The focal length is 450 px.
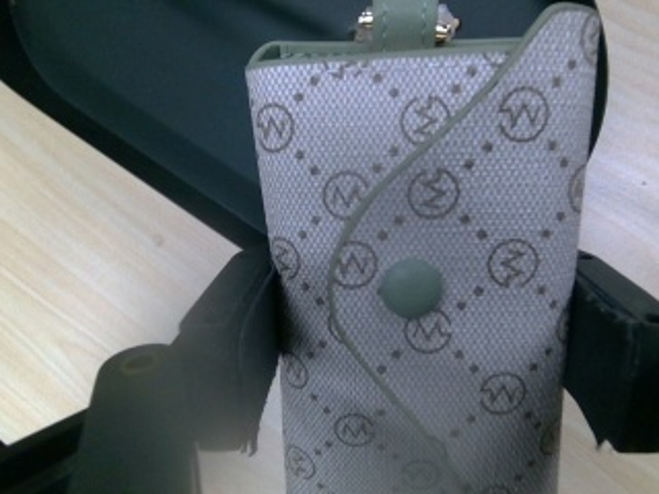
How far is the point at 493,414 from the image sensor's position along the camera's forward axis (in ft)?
0.260

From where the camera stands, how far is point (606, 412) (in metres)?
0.070

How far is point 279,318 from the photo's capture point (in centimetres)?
8.8

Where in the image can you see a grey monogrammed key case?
(427, 278)

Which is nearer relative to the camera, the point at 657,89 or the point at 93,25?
the point at 657,89

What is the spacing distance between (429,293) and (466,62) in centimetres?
3.7

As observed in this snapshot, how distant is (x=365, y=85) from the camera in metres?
0.070

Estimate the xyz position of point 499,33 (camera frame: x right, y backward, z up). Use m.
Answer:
(0.067, -0.169, 0.083)

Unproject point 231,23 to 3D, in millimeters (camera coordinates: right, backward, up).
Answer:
(-43, -204, 100)

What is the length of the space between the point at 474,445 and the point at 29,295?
0.832 ft

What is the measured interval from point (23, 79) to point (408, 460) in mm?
255

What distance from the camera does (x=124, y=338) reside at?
0.776 ft

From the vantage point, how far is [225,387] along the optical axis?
70 millimetres

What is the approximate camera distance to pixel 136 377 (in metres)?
0.066

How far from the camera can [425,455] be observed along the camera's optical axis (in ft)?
0.273

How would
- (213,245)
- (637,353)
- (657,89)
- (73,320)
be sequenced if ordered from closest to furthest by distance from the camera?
(637,353), (657,89), (213,245), (73,320)

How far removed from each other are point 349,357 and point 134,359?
0.035 meters

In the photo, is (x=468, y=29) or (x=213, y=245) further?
(x=213, y=245)
